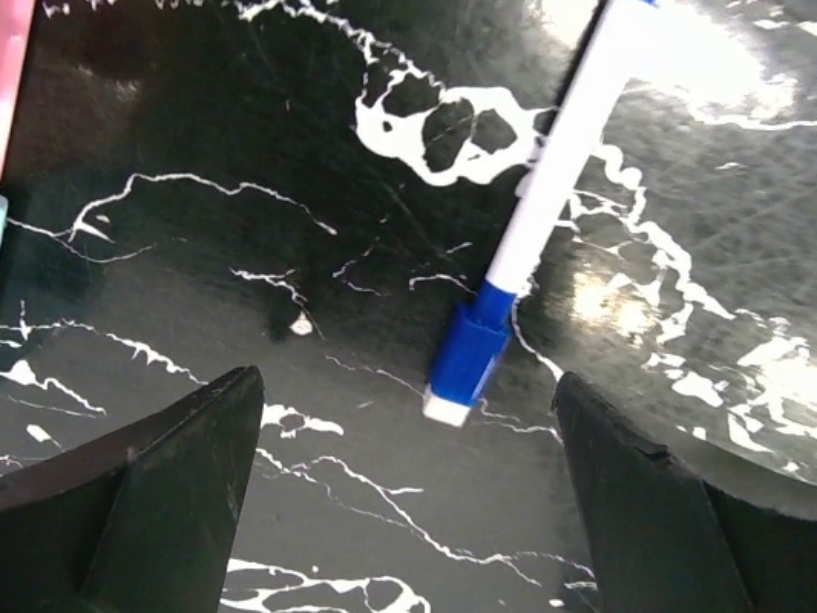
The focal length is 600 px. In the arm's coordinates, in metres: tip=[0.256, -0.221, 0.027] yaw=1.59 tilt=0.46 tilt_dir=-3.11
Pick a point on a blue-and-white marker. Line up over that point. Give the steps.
Blue-and-white marker: pixel (480, 333)
Going straight down, the gripper lands at: (412, 356)
Error right in the image ≈ 0.017 m
Error up in the image ≈ 0.013 m
Image right, in the arm's axes = (cos(yaw), sin(yaw)) = (cos(1.59), sin(1.59)) = (-0.019, 1.000)
Image up, in the arm's axes = (-sin(yaw), cos(yaw)) = (-1.000, -0.019)
Move = error right × image right + error up × image up = 0.017 × (-0.019, 1.000) + 0.013 × (-1.000, -0.019) = (-0.013, 0.017) m
Target = tip + move = (0.256, -0.221) + (-0.013, 0.017) = (0.243, -0.204) m
Length of the move = √((-0.013)² + 0.017²) = 0.021 m
Lined up to begin with (within 0.02 m)? 0.021 ≥ 0.02, so no
